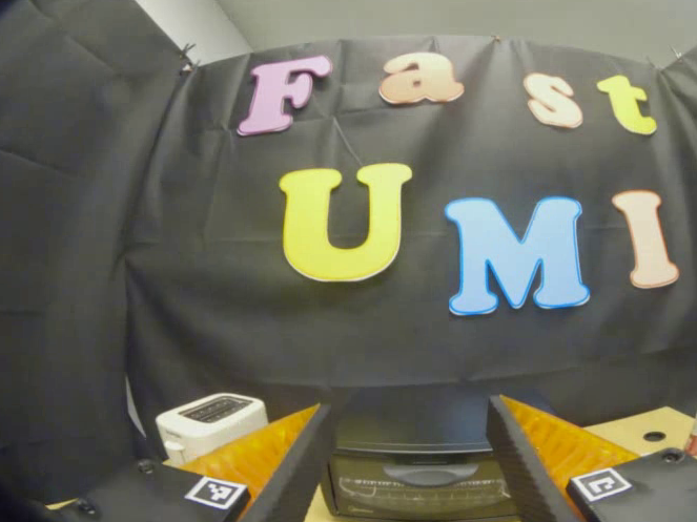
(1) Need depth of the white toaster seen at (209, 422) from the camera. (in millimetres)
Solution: 507 millimetres
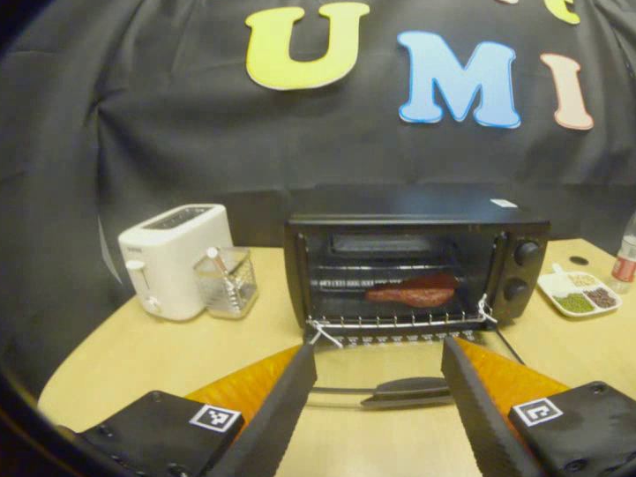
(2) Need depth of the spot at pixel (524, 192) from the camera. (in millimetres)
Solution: 660 millimetres
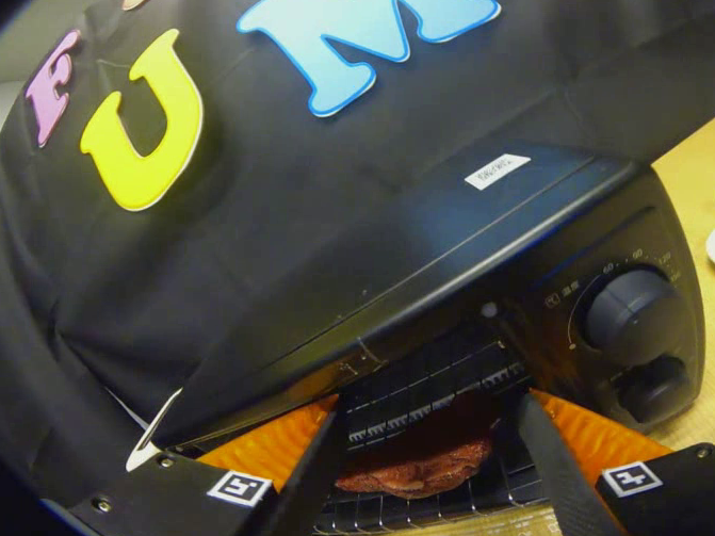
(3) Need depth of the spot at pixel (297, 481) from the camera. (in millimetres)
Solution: 80 millimetres
